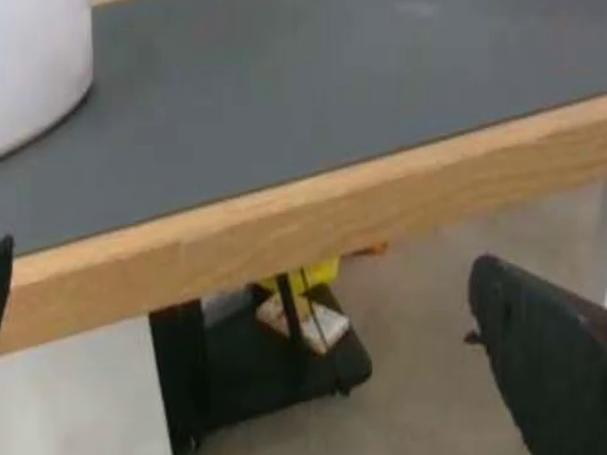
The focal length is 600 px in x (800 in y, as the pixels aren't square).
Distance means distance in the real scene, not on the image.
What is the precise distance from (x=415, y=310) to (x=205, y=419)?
0.58 meters

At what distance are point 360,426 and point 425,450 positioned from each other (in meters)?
0.13

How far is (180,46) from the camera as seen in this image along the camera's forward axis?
42.4 centimetres

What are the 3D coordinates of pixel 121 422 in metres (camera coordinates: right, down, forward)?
(-0.347, 0.280, 1.102)

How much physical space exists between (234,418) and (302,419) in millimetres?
148

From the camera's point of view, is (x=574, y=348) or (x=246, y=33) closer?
(x=574, y=348)

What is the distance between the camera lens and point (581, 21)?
0.37 meters

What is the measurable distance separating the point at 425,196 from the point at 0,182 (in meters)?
0.20

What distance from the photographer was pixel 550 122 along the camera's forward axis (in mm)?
289

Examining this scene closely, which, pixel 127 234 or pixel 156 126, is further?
pixel 156 126

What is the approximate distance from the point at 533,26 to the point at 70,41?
263 millimetres

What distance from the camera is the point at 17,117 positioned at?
0.30 meters

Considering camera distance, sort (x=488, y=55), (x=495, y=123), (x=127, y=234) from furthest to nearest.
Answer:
1. (x=488, y=55)
2. (x=495, y=123)
3. (x=127, y=234)

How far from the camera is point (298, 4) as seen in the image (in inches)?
18.57

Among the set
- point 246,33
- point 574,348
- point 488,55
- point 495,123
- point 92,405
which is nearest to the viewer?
point 574,348

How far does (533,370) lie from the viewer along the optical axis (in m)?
0.11

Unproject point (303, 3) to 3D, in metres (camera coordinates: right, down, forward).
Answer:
(-0.002, -0.127, 0.470)

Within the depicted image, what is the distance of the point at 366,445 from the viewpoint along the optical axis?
1.22 meters

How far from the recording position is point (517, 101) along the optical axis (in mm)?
302

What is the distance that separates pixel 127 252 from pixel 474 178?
0.495 feet

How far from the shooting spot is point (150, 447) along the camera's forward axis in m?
1.14

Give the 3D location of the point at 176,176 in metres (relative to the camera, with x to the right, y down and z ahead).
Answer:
(-0.059, -0.018, 0.275)
